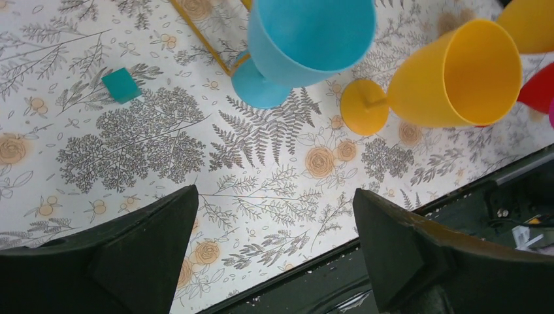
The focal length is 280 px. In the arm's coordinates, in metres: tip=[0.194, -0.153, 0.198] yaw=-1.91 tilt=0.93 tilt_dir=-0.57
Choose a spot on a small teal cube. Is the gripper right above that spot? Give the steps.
Small teal cube: at (118, 81)
Where the gripper would land: (230, 179)
Error right in the image ≈ -0.112 m
Error up in the image ≈ 0.099 m
Image right, in the arm's axes = (cos(yaw), sin(yaw)) = (cos(-1.91), sin(-1.91)) = (-0.333, -0.943)
Image up, in the arm's axes = (-sin(yaw), cos(yaw)) = (0.943, -0.333)
Move = error right × image right + error up × image up = -0.112 × (-0.333, -0.943) + 0.099 × (0.943, -0.333) = (0.131, 0.073) m
Target = tip + move = (0.194, -0.153) + (0.131, 0.073) = (0.325, -0.080) m
Length of the move = √(0.131² + 0.073²) = 0.150 m
Lined up (within 0.02 m)? 0.150 ≥ 0.02, so no
